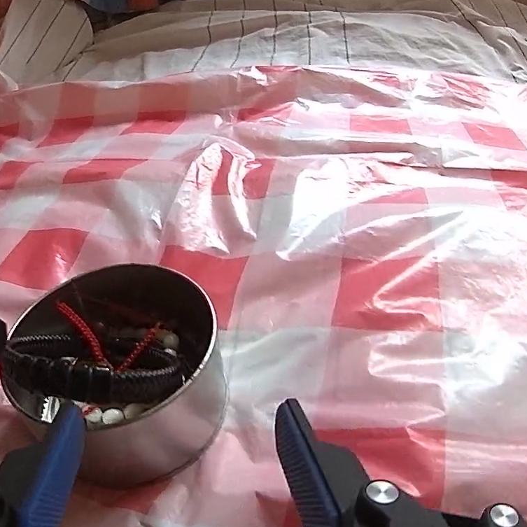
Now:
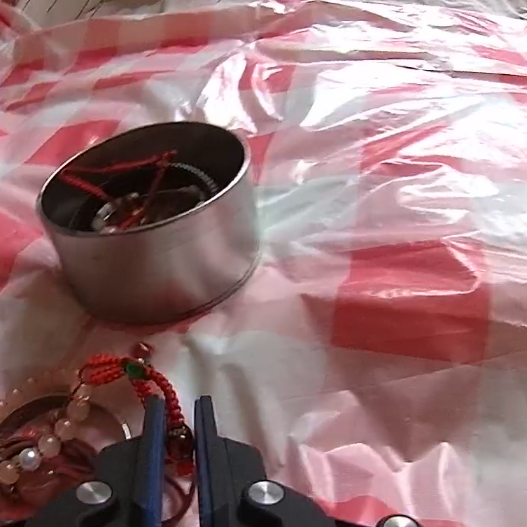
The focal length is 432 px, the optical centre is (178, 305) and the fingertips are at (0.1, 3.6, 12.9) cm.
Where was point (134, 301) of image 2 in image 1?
[98, 473]
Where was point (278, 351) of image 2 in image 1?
out of view
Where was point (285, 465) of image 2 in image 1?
out of view
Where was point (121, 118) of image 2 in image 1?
[89, 229]
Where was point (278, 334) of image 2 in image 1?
out of view
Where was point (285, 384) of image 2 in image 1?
out of view
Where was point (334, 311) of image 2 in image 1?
[286, 511]
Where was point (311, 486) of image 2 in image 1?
out of view
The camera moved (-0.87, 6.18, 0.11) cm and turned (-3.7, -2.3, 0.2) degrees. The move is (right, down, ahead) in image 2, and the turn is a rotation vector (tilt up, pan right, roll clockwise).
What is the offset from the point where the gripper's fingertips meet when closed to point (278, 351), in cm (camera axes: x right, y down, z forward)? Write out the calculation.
Match in image 1: out of view, so can't triangulate
Depth by eye ≈ 14.4 cm
Right of the camera = (x - centre x) · depth / focal length = (278 - 178) · 14.4 / 432 = 3.3 cm
Down from the camera = (y - centre y) · depth / focal length = (351 - 305) · 14.4 / 432 = 1.5 cm
Offset = (right, down, depth) - fingertips = (3.3, 1.5, 14.4) - (0.1, 3.6, 12.9) = (3.2, -2.1, 1.5) cm
Between the fingers? no
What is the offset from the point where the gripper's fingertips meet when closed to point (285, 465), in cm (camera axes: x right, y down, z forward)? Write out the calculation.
Match in image 1: out of view, so can't triangulate
Depth by eye ≈ 12.2 cm
Right of the camera ≈ 3.2 cm
Down from the camera ≈ 4.8 cm
Offset = (right, down, depth) - fingertips = (3.2, 4.8, 12.2) - (0.1, 3.6, 12.9) = (3.1, 1.2, -0.7) cm
Between the fingers? maybe
